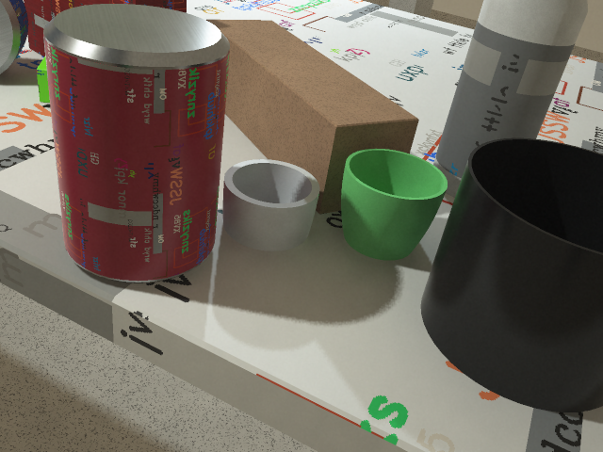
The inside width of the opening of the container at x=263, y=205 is 4.3 centimetres.
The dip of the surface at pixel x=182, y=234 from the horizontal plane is 90 degrees.
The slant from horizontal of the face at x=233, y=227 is 85 degrees.
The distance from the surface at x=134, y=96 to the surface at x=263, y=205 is 9.4 centimetres.
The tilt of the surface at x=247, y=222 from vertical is 3 degrees.
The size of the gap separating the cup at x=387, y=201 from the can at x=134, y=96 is 6.7 centimetres.
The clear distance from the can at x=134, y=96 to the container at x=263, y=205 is 0.7 centimetres.
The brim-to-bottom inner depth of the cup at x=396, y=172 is 3.8 centimetres.
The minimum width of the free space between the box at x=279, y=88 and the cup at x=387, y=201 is 0.4 centimetres.
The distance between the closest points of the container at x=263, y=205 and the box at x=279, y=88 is 1.0 centimetres.
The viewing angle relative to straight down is 57 degrees.
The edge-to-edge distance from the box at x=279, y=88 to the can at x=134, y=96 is 6.8 centimetres.
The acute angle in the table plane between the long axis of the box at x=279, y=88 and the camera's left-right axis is 61 degrees.
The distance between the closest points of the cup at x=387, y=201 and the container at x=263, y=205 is 1.2 centimetres.
